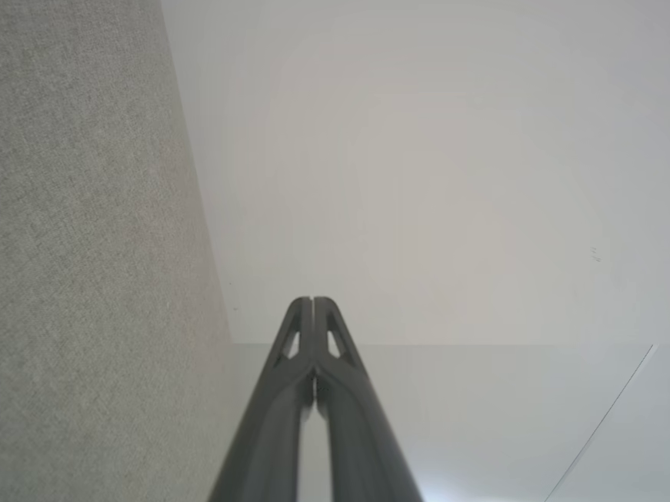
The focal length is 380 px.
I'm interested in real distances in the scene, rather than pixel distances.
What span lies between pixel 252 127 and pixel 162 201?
11.94 inches

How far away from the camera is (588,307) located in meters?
0.702

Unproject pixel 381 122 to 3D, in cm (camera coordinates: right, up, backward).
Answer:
(6.9, 18.8, -54.9)

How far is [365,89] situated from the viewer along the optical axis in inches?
20.67

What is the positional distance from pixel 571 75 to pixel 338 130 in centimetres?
31.1

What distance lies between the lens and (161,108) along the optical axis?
29.0 cm

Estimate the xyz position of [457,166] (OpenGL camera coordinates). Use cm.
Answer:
(18.7, 13.0, -58.0)

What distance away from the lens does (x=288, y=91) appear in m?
0.526

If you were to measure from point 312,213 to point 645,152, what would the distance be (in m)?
0.496

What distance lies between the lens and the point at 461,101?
52.7 centimetres

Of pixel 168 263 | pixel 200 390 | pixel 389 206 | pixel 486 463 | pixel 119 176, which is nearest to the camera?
pixel 119 176

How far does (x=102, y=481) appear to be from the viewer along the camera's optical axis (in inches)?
8.25

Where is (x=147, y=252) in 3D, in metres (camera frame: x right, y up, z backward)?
(-0.131, -0.001, -0.258)

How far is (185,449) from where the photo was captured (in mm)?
328

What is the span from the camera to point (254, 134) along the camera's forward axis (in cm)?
55.7

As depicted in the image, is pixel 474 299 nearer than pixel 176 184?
No

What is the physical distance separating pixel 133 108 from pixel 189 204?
0.392 ft

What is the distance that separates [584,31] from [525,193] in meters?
0.221

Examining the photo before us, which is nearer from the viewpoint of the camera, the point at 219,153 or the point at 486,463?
the point at 219,153

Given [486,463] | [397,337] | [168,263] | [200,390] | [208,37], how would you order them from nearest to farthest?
[168,263] < [200,390] < [208,37] < [397,337] < [486,463]

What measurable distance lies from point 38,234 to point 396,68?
476mm

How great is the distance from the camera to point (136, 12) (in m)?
0.252

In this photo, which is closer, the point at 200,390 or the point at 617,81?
the point at 200,390
